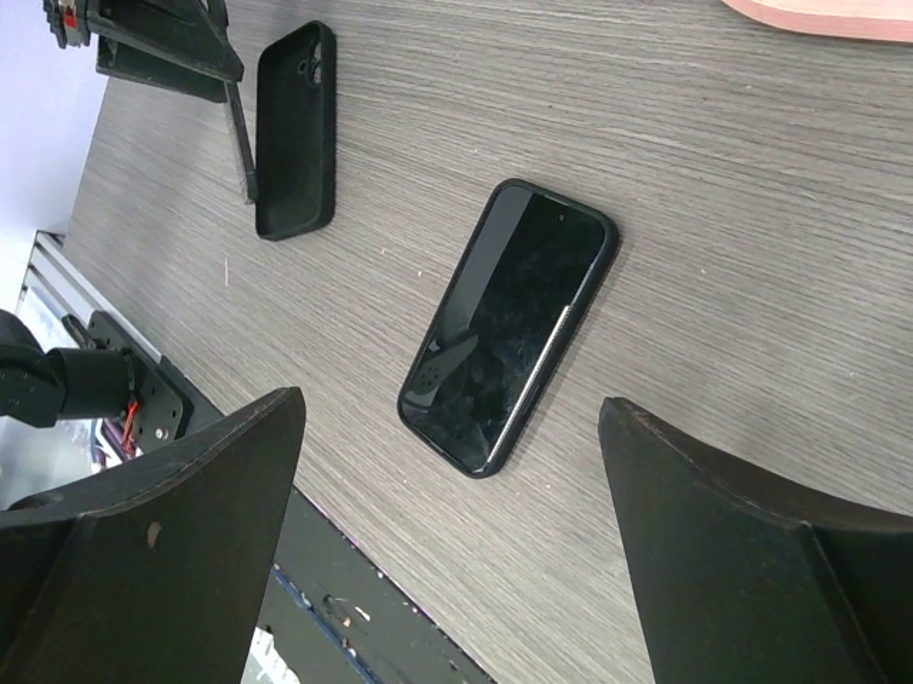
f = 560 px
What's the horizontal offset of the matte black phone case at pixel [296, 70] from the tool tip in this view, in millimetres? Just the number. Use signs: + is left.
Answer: 118
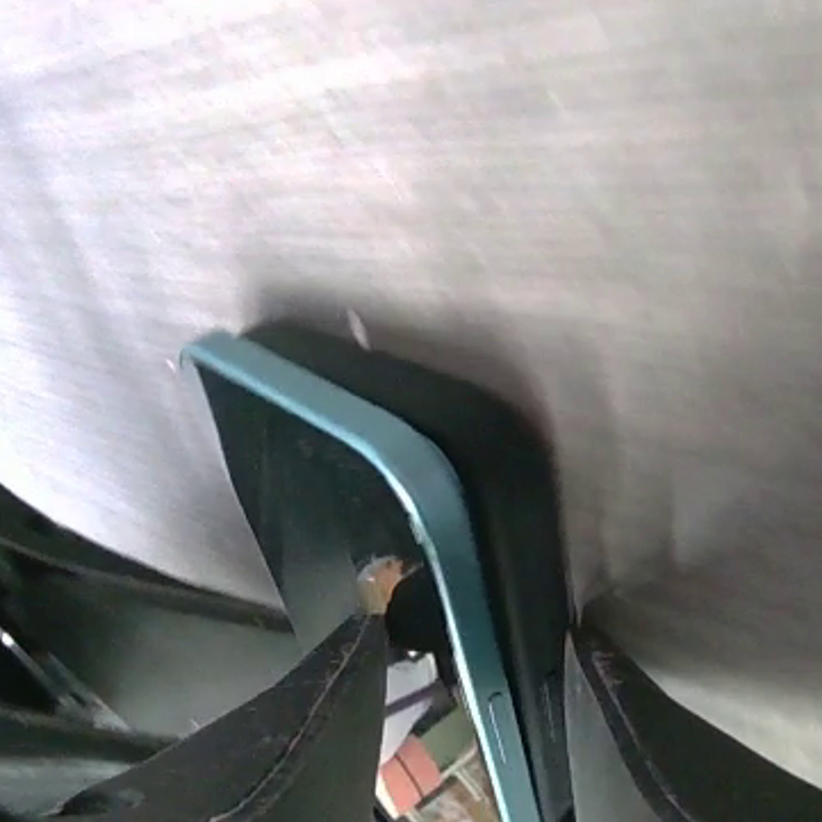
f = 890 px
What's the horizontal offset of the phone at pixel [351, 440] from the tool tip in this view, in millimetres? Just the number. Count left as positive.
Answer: 17
